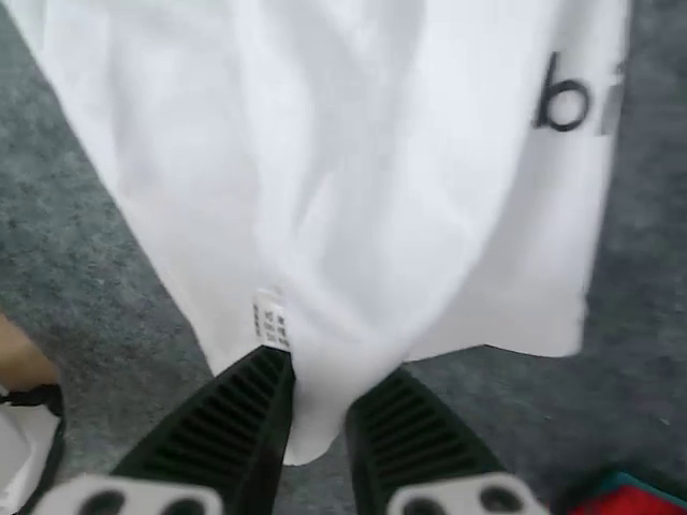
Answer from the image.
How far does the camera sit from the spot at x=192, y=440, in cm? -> 8.7 cm
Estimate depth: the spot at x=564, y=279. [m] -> 0.156 m
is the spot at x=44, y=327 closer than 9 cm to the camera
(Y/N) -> N
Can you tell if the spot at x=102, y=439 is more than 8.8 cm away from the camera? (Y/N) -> Y
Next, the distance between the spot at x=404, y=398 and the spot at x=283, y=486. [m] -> 0.121 m
